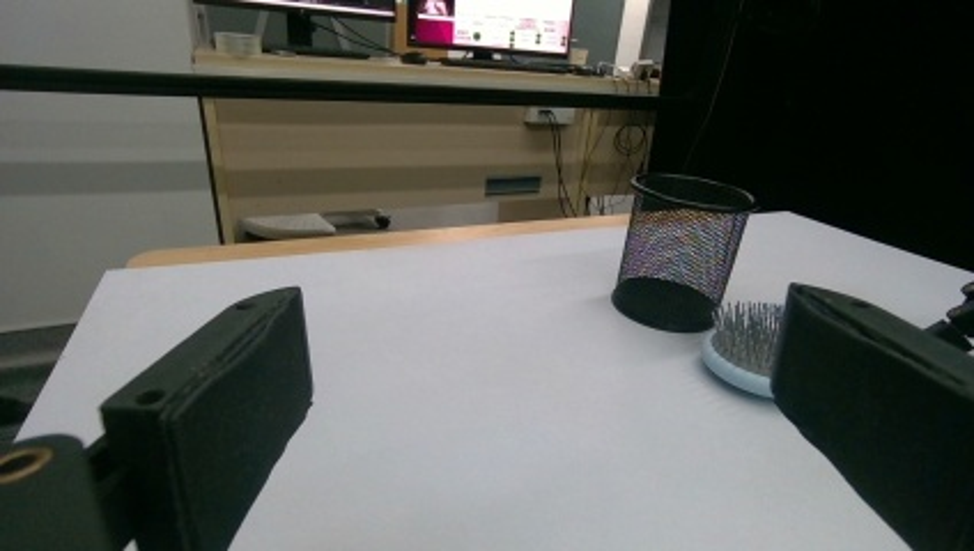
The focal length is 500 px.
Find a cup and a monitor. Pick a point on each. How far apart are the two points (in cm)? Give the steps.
Cup: at (692, 212), depth ≈ 32.6 cm
Monitor: at (515, 28), depth ≈ 179.8 cm
Gap across the image ≈ 85.3 cm
Depth gap = 179.8 − 32.6 = 147.2 cm
Distance = √(gap across the image² + depth gap²) = √(85.3² + 147.2²) = 170.1 cm
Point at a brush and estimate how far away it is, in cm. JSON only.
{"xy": [738, 343], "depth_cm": 31.7}
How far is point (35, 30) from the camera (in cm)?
105.4
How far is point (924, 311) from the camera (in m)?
0.43
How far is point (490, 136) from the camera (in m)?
1.59
